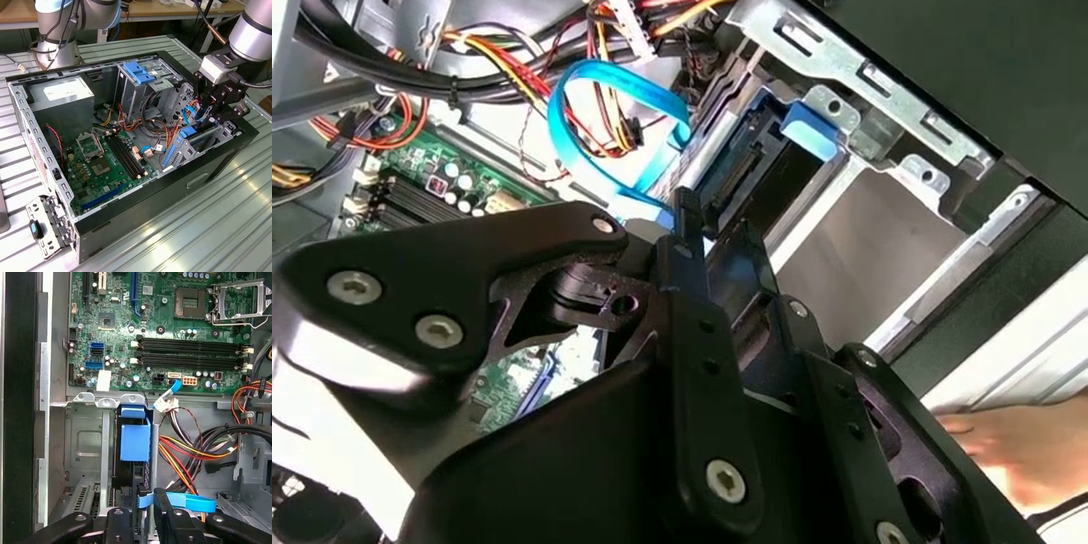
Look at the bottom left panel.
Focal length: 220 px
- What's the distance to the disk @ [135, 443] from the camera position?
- 16 centimeters.
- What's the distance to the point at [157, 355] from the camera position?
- 30 centimeters.
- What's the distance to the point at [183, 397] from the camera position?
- 32 centimeters.
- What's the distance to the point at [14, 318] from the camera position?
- 14 centimeters.
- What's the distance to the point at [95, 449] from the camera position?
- 31 centimeters.
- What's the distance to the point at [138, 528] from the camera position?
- 17 centimeters.
